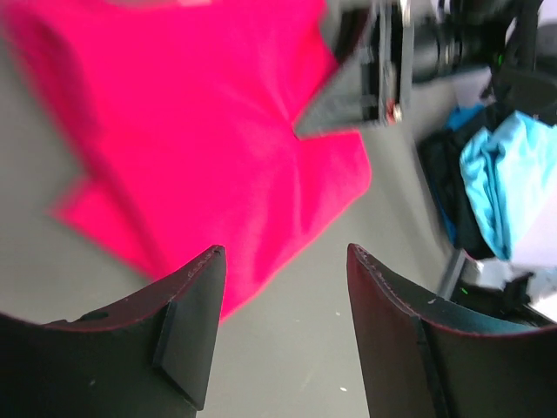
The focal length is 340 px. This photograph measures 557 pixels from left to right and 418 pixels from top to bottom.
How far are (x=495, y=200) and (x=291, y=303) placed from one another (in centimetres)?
38.5

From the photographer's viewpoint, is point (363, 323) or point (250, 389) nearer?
point (363, 323)

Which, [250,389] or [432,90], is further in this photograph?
[432,90]

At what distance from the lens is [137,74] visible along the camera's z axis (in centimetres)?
21.8

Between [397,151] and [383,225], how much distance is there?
0.112 m

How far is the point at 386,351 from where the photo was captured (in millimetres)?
88

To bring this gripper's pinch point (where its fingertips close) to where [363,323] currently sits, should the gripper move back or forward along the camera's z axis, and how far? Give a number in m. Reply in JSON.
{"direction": "back", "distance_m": 0.033}

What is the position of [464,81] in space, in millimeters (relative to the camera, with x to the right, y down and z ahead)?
(347, -245, 644)

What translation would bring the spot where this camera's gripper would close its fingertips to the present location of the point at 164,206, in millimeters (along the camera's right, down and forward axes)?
(-81, -21, 82)

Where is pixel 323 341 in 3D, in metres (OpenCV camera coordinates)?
(0.043, 0.142, 0.363)

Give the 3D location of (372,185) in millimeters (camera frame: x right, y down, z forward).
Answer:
(113, -30, 431)

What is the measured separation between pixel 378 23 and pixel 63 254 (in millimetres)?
278

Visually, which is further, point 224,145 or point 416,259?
point 416,259

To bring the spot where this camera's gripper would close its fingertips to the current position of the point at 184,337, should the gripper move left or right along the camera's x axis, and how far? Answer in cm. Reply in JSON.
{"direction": "left", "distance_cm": 2.7}

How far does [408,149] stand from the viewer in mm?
503

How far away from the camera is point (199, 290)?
0.346ft

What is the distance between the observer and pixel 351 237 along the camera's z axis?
0.398m

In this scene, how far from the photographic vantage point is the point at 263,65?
0.888 feet

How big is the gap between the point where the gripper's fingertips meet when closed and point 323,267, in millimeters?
222

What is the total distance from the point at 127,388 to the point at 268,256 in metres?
0.234

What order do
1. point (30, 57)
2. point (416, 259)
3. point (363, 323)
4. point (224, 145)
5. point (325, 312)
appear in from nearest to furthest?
1. point (363, 323)
2. point (30, 57)
3. point (224, 145)
4. point (325, 312)
5. point (416, 259)

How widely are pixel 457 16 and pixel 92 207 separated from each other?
331mm

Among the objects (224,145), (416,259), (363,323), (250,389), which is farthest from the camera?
(416,259)

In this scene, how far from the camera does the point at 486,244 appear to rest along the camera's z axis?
55.6cm

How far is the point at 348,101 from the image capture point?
0.305 m

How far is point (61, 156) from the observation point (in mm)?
195

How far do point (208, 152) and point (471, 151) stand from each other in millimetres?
415
